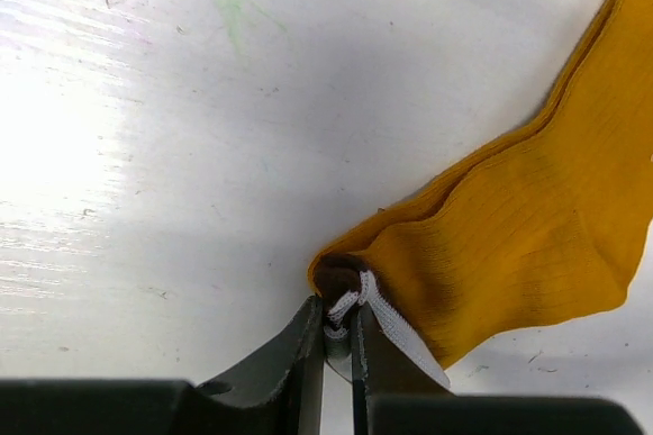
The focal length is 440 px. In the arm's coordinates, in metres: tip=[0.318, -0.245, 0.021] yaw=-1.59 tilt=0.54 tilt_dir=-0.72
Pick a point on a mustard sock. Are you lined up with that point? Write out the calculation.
Mustard sock: at (525, 235)
Where the gripper would land: (329, 290)
Offset right in the picture ~ 0.074 m
Offset up in the picture ~ 0.014 m
Picture right, in the arm's axes = (cos(yaw), sin(yaw)) = (cos(-1.59), sin(-1.59)) = (-0.019, -1.000)
Picture up, in the arm's axes = (-sin(yaw), cos(yaw)) = (1.000, -0.019)
Move = offset right * picture right + offset up * picture up = 0.074 * (-0.019, -1.000) + 0.014 * (1.000, -0.019) = (0.013, -0.074) m
New position = tip + move = (0.318, -0.245) + (0.013, -0.074) = (0.331, -0.319) m
Length of the move = sqrt(0.013**2 + (-0.074)**2) = 0.075 m
Lined up (within 0.02 m)? 0.075 >= 0.02, so no
